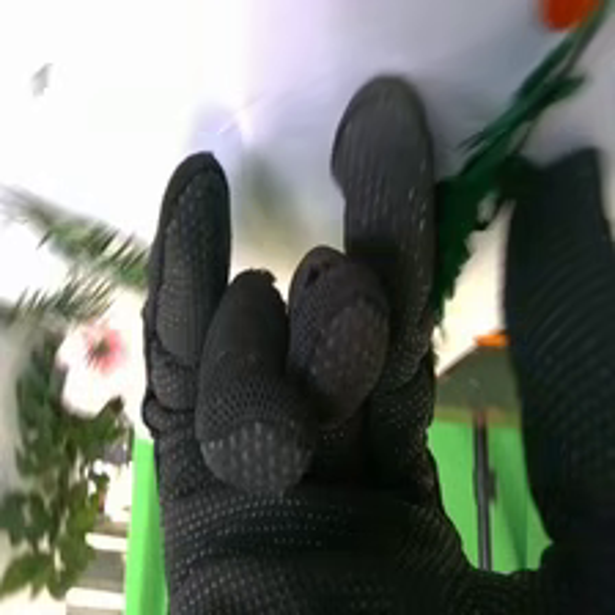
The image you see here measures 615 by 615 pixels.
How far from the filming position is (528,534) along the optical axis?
3.901 ft

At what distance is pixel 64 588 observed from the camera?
2.39m

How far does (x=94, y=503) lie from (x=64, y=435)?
1.303 feet

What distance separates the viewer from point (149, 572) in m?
1.23

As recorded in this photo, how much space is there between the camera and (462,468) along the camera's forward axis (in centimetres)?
126.1

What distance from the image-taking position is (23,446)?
2.37 m

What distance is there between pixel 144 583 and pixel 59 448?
1837 millimetres

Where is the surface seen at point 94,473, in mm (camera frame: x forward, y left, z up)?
(2595, 1823, -799)

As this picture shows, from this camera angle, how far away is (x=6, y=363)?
2.30m

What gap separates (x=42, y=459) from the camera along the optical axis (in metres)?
2.42

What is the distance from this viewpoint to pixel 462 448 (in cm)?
127.5

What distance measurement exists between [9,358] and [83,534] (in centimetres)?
94.1

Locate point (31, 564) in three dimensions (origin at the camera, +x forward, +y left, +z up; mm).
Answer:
(2309, 2089, -1090)

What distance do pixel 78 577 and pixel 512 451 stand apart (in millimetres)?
3045
